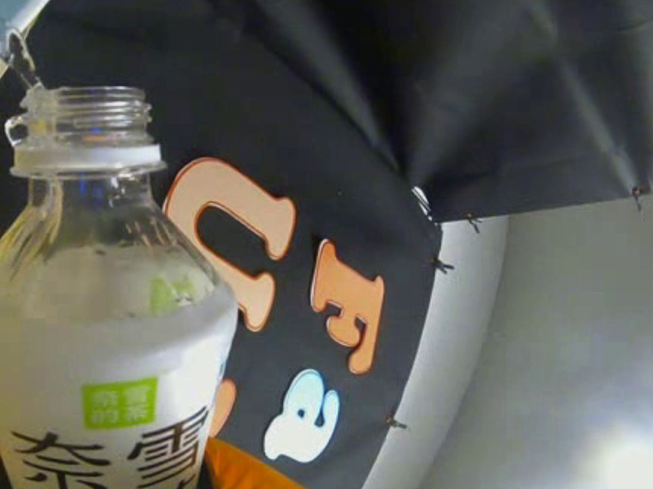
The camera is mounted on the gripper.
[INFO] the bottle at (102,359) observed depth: 0.07 m
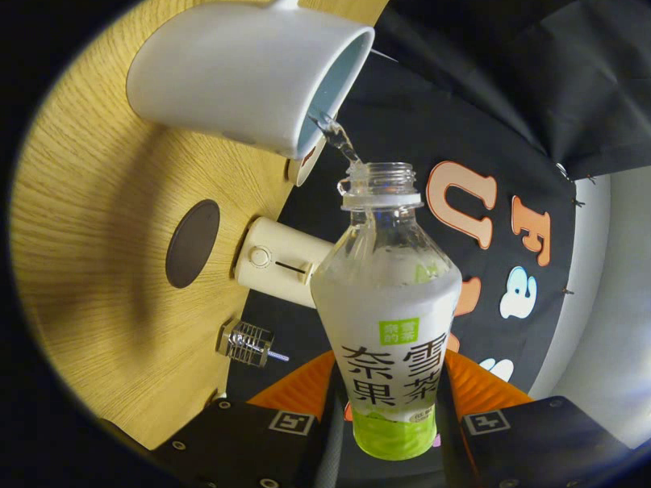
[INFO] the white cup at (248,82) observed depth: 0.05 m
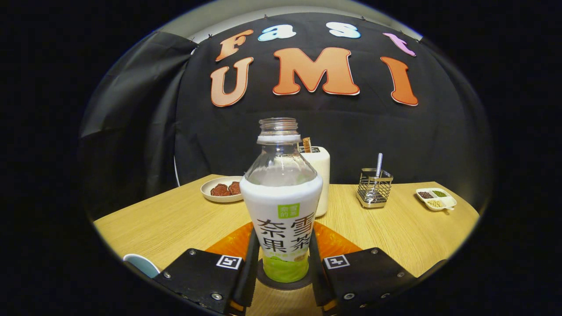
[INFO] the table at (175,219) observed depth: 0.26 m
